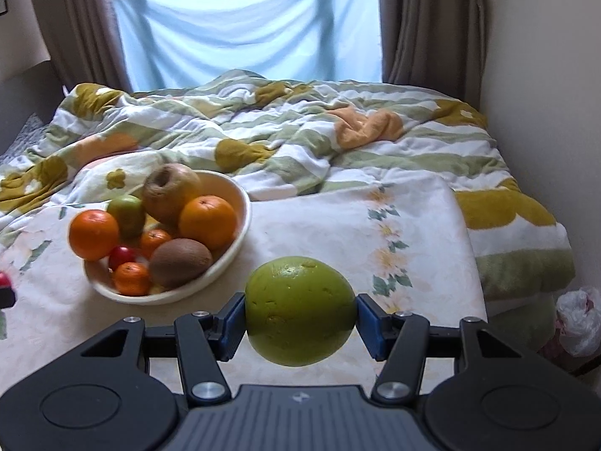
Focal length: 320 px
Q: Which way do you tap the large green fruit at pixel 300,305, right or left in this view, to close the gap between it and the tomato at pixel 120,255?
A: left
Q: If the camera were centred on the large green fruit at pixel 300,305 and should pan to centre the tomato at pixel 120,255, which pan direction would be an error, left or right?
A: right
